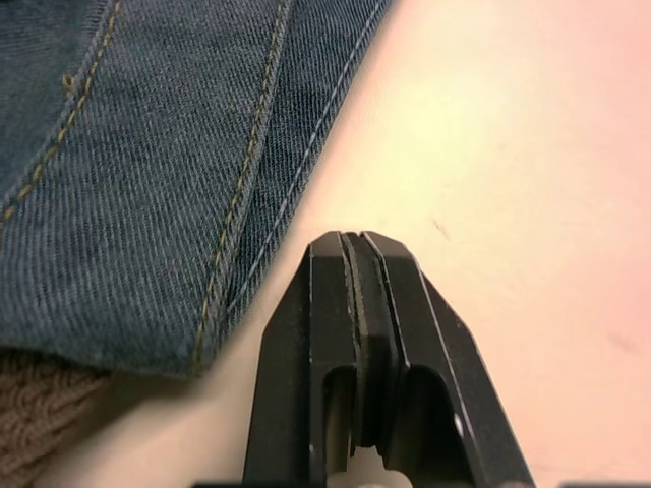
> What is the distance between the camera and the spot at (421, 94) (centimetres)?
Looks like 11.9 cm.
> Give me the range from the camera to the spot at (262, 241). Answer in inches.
About 3.6 in.
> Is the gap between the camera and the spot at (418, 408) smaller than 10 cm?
yep
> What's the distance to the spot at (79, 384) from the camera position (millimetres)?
Looks like 72 mm.
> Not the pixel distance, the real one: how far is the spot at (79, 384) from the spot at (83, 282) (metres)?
It comes to 0.019 m.
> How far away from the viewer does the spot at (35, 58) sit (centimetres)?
That's 10.5 cm.
